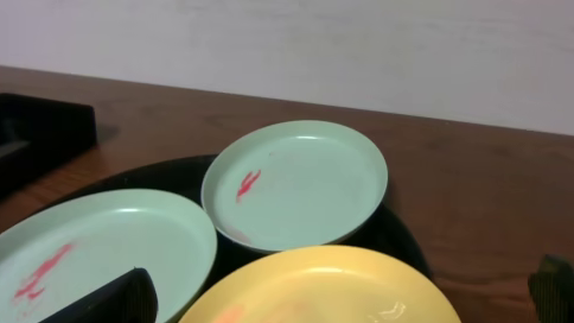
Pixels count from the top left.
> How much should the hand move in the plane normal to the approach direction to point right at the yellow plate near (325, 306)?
0.3in to the left; 5.6in down
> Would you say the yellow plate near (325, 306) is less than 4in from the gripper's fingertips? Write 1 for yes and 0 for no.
0
